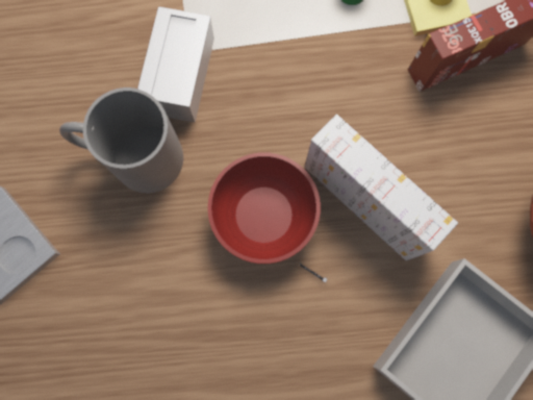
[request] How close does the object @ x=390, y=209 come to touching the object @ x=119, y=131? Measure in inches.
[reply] 5
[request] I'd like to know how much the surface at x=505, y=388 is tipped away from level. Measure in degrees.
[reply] 89
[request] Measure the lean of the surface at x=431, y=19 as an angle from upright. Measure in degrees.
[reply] 90
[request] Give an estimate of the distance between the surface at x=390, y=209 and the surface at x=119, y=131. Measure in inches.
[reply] 12
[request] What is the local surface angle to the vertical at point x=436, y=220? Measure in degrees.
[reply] 90
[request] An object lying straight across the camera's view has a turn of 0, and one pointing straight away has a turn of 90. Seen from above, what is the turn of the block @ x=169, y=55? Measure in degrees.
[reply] 79
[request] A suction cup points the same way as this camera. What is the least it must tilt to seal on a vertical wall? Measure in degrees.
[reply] 79
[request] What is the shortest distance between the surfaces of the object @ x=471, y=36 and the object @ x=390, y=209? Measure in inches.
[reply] 5
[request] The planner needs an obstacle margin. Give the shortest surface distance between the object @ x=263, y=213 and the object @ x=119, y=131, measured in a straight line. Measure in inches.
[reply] 2
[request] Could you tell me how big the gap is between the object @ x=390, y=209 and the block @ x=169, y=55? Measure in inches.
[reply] 5
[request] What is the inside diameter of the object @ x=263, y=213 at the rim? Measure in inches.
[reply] 4
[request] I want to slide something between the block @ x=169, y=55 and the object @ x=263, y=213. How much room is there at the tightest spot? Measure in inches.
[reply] 3
